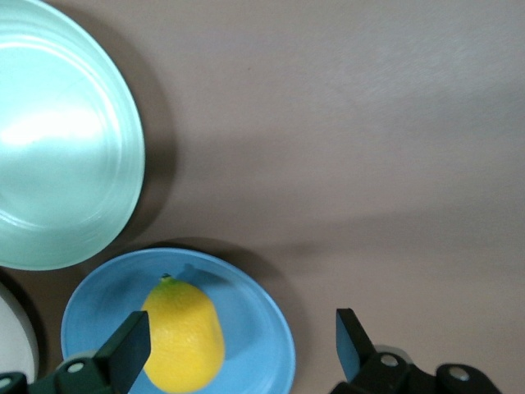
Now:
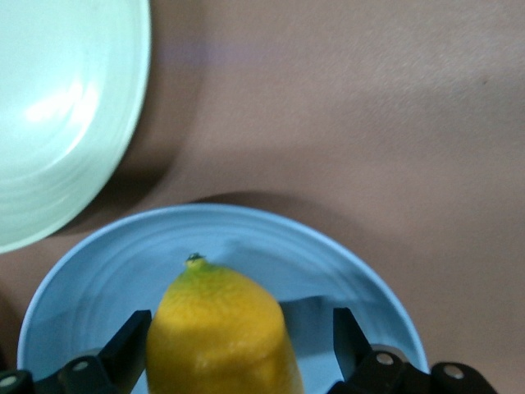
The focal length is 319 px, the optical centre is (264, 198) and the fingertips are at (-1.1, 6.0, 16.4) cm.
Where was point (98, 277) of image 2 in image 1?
[110, 286]
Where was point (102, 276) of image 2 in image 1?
[112, 285]
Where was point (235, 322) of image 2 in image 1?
[183, 312]
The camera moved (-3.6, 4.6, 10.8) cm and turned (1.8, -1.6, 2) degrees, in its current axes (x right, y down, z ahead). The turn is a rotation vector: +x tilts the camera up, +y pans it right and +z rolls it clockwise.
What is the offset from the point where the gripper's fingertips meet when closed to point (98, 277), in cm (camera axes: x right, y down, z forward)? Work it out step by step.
In image 1: (110, 286)
Lens distortion: small, but the parallax is too slight for a reliable depth
Estimated depth ~ 15.3 cm
Right of the camera = (x - centre x) * depth / focal length = (98 - 264) * 15.3 / 319 = -8.0 cm
Down from the camera = (y - centre y) * depth / focal length = (277 - 198) * 15.3 / 319 = 3.8 cm
Offset = (right, down, depth) - fingertips = (-8.0, 3.8, 15.3) - (-1.1, 6.0, 16.4) = (-6.9, -2.2, -1.1) cm
Between the fingers? no
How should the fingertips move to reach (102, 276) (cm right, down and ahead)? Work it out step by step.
In image 1: (112, 285)
Lens distortion: small
With the camera's turn undone = (112, 285) rotated by (-1.8, 1.6, -2) degrees = (125, 300)
Shift in y = 300 - 276 = 24 px
Pixels from centre = 300 - 198 = 102 px
Depth = (focal length * move down - pixels from centre * move ahead) / shift = (319 * 4.6 - 102 * 10.8) / 24 = (1467.4 - 1101.6) / 24 = 365.8 / 24 = 15.2 cm
Right of the camera = (x - centre x) * depth / focal length = (102 - 264) * 15.2 / 319 = -7.7 cm
Down from the camera = (y - centre y) * depth / focal length = (276 - 198) * 15.2 / 319 = 3.7 cm
Offset = (right, down, depth) - fingertips = (-7.7, 3.7, 15.2) - (-1.1, 6.0, 16.4) = (-6.6, -2.3, -1.2) cm
Between the fingers? no
